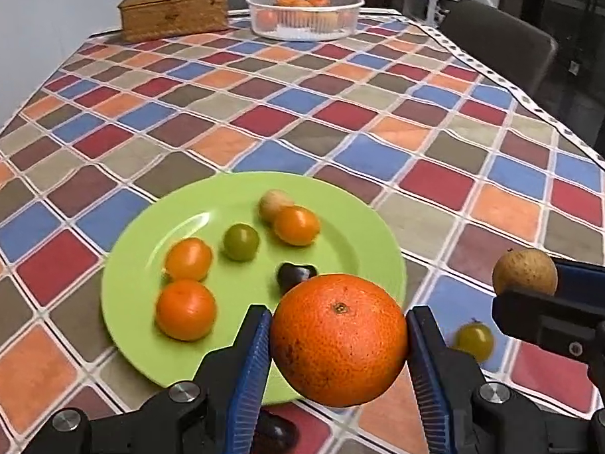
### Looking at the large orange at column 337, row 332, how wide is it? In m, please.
0.04 m

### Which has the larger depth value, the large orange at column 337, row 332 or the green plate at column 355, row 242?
the green plate

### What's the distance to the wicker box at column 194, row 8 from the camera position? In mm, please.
795 mm

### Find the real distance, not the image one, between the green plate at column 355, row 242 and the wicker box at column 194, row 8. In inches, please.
30 in

